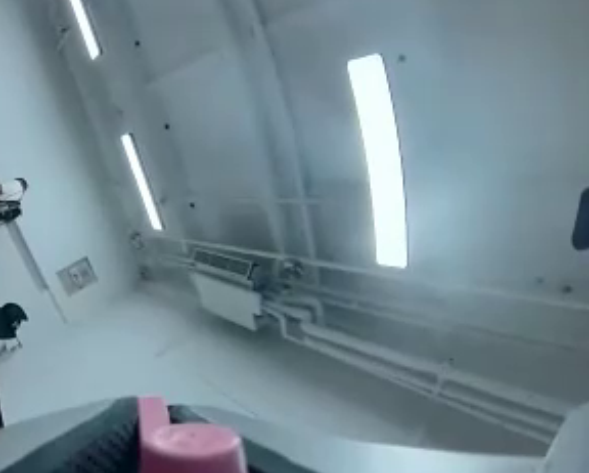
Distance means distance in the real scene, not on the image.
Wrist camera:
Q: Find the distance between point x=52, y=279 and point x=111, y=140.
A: Approx. 2.5 m
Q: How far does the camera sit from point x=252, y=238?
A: Approx. 3.9 m
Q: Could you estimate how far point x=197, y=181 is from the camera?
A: Approx. 3.9 m
